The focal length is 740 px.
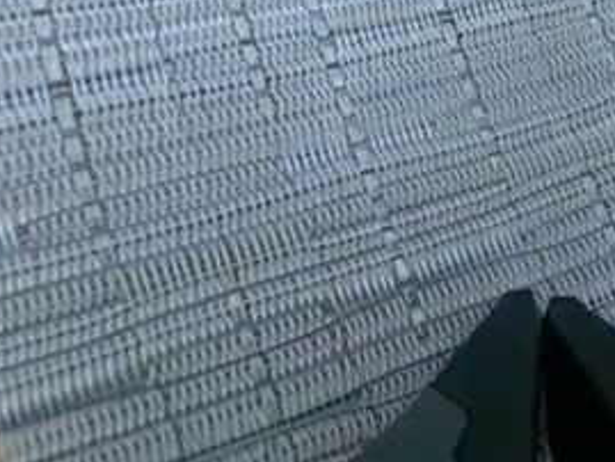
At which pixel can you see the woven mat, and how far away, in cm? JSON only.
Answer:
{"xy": [341, 131], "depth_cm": 11.0}

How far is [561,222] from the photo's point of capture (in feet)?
0.36

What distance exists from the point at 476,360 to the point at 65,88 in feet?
0.22

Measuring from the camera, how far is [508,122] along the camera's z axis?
4.39 inches

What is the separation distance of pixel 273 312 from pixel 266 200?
16 mm

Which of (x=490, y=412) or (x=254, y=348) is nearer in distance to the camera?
(x=490, y=412)

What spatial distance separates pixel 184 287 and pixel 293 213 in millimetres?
17

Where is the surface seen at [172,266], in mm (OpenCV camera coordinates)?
(-17, 5, 106)

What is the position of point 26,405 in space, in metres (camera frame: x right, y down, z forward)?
(-0.034, 0.022, 0.102)

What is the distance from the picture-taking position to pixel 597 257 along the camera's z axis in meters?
0.11

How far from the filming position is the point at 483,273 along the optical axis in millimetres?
107

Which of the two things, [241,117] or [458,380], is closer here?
[458,380]

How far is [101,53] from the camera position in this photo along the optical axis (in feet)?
0.36

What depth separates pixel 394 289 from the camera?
4.20 inches

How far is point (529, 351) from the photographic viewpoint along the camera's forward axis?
0.08 meters

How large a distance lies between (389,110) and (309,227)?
0.02 metres

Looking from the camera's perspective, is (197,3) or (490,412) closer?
(490,412)

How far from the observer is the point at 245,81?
0.360 ft
